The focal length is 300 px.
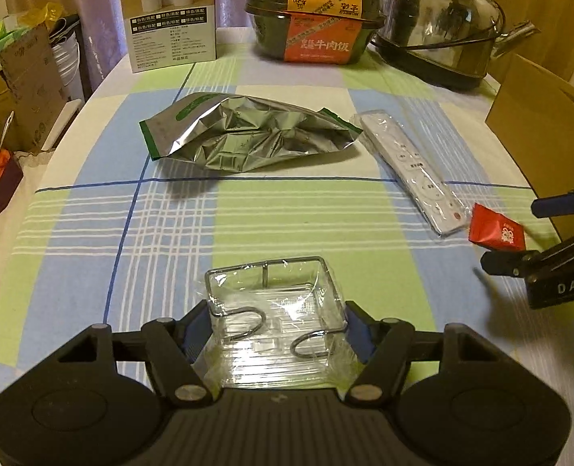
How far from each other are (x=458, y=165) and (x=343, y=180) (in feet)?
0.483

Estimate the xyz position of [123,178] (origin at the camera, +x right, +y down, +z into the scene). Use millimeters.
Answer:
(-146, -49, 236)

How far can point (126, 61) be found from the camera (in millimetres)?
386

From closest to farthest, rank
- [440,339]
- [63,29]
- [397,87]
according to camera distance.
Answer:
1. [440,339]
2. [397,87]
3. [63,29]

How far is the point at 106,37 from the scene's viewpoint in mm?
999

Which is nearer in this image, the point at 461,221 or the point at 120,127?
the point at 461,221

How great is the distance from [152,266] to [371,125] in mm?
234

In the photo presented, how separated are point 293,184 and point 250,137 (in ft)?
0.171

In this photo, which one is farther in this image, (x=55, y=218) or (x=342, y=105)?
(x=342, y=105)

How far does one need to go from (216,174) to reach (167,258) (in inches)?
3.42

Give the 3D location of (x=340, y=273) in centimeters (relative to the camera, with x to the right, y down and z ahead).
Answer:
(3.6, 2.7, 19.9)

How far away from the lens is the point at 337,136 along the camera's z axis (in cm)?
24.9

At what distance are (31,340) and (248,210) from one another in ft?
0.637

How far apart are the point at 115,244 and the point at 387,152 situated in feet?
0.793

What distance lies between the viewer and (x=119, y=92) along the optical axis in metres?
0.326

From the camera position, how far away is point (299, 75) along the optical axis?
36.8cm

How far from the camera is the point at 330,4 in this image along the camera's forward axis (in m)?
0.303

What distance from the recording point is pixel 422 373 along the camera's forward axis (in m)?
0.155

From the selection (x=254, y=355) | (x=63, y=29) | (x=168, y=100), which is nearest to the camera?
(x=254, y=355)

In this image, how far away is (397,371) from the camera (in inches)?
2.69

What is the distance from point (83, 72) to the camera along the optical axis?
1.044m

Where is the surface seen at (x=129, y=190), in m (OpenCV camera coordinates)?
(-0.134, -0.036, 0.229)

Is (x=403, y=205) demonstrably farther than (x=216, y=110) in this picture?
Yes
